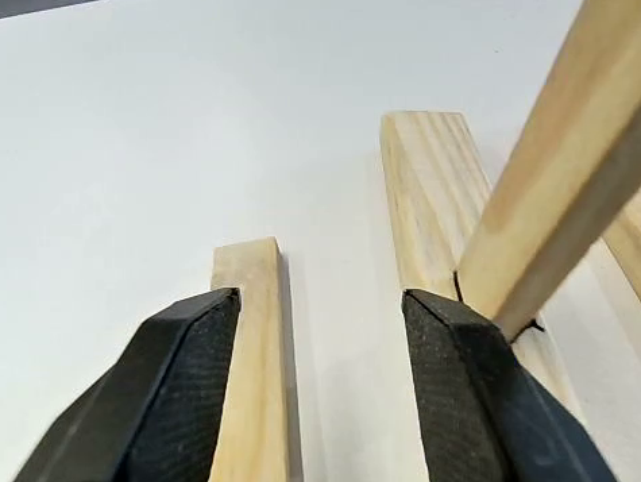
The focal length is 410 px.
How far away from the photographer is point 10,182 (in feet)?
0.753

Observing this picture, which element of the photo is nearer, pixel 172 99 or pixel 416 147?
pixel 416 147

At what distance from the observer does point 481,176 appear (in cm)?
15.6

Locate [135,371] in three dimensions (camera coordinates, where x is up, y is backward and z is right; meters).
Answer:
(-0.020, -0.063, -0.029)

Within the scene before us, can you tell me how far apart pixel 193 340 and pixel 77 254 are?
14.1cm

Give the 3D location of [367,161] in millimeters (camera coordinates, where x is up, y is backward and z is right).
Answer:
(39, -203, 23)

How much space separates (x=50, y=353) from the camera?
151 millimetres

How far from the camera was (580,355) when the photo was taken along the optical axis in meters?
0.123

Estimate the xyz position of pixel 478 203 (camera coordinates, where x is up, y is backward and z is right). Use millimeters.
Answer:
(13, -147, 57)

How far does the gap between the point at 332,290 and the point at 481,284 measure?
0.198 feet

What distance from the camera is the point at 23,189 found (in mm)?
223

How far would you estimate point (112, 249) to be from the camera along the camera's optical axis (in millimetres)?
184

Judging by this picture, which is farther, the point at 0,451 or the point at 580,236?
the point at 0,451

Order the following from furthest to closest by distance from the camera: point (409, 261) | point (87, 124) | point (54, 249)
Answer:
1. point (87, 124)
2. point (54, 249)
3. point (409, 261)

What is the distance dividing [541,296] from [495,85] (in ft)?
0.590

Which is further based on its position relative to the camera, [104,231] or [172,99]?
[172,99]

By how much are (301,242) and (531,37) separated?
0.212 meters

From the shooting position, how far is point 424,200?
15.1 cm

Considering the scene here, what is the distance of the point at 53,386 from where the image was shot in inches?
5.58

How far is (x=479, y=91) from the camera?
0.757 ft

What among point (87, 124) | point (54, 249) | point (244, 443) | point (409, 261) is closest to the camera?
point (244, 443)

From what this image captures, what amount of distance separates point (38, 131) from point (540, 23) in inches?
12.90

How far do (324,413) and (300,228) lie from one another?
0.081 m
